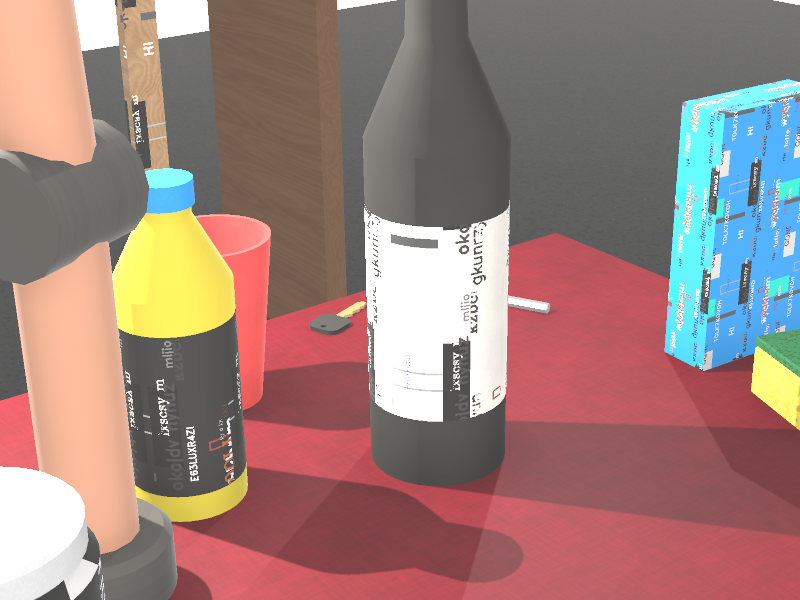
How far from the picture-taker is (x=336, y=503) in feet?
2.348

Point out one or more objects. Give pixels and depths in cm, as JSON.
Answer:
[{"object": "key", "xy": [335, 321], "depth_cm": 92.0}]

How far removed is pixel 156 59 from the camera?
3.228 meters

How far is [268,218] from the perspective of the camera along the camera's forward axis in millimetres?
2864

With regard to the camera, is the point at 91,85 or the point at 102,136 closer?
the point at 102,136

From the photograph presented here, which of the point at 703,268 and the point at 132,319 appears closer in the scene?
the point at 132,319

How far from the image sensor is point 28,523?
479 millimetres

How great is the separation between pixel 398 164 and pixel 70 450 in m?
0.208

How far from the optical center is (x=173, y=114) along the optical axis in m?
4.504

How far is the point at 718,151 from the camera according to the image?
0.793 meters

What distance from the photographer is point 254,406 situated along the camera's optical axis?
2.679 feet

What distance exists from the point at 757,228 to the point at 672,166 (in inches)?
124.53

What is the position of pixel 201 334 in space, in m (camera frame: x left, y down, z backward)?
(0.098, 0.017, -0.664)

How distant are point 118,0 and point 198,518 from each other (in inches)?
103.43

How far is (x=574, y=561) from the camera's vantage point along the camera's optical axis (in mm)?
664

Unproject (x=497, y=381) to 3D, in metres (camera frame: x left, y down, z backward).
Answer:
(-0.052, 0.044, -0.723)

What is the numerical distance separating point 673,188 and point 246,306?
122.07 inches

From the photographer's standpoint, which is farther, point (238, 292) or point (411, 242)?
point (238, 292)
